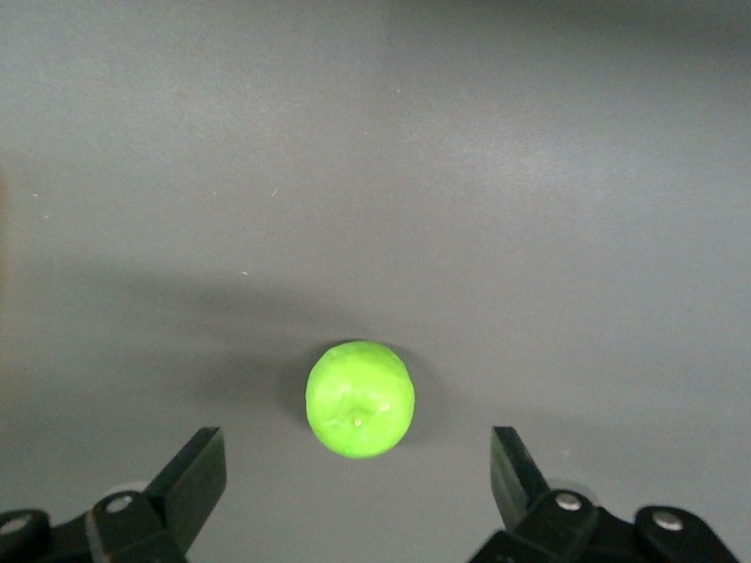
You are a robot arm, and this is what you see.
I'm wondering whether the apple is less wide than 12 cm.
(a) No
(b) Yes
b
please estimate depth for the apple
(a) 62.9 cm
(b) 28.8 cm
b
